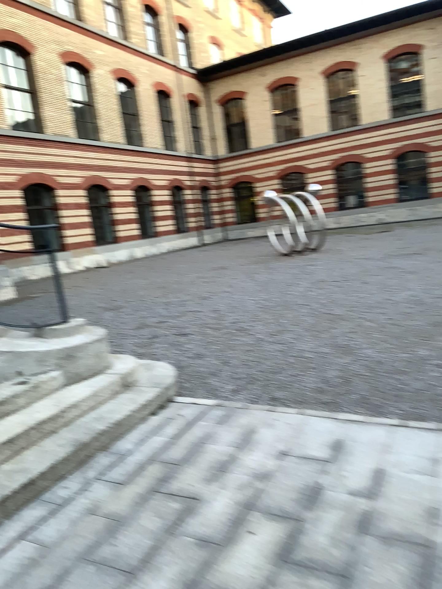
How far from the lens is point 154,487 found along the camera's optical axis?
2875 mm

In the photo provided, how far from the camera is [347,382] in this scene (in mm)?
4273

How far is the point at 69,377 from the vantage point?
397cm

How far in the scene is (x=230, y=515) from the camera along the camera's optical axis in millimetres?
2533

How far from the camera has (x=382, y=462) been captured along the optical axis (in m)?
2.89

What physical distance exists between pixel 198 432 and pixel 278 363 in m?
1.57

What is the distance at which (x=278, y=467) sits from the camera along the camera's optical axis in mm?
2957

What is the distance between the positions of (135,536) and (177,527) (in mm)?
210

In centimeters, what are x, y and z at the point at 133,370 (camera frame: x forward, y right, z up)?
(431, -76, -73)

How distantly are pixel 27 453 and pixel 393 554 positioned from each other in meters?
2.23

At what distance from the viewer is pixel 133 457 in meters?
3.24

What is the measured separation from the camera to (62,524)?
2598mm

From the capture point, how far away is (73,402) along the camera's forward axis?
11.9 ft

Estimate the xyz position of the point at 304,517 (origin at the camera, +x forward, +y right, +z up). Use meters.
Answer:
(2.45, 0.42, -1.15)

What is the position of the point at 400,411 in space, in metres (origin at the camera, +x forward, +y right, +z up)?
(3.58, 1.32, -0.91)

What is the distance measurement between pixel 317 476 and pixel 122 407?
65.0 inches
